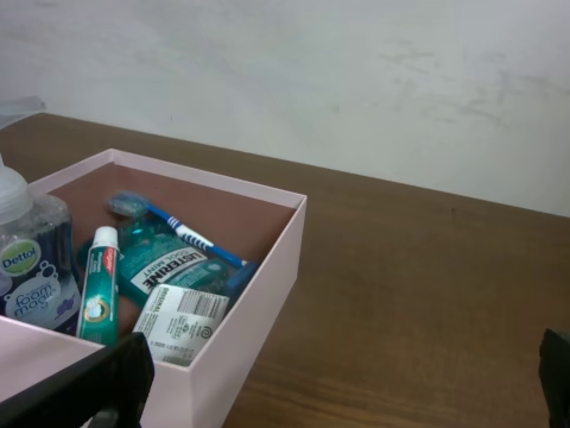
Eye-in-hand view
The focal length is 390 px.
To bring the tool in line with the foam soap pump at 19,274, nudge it left.
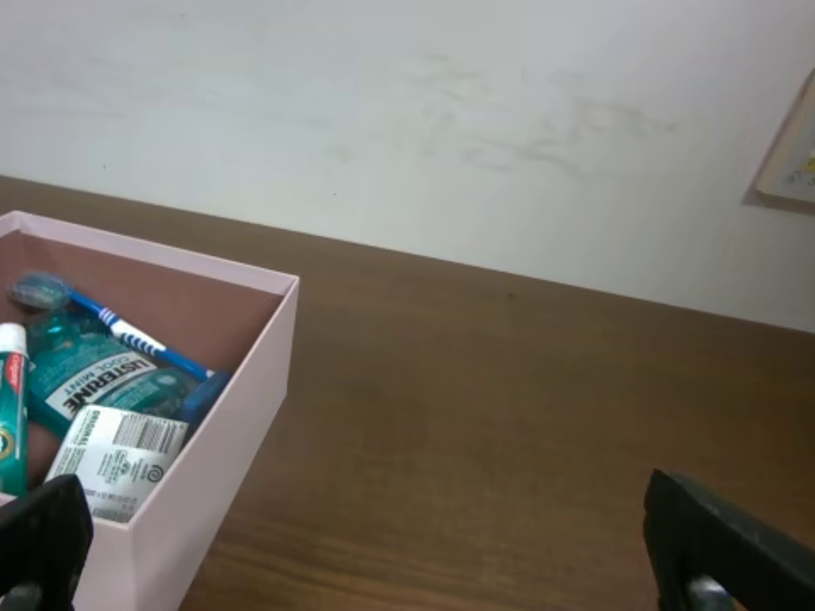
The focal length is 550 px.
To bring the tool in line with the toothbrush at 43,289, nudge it left.
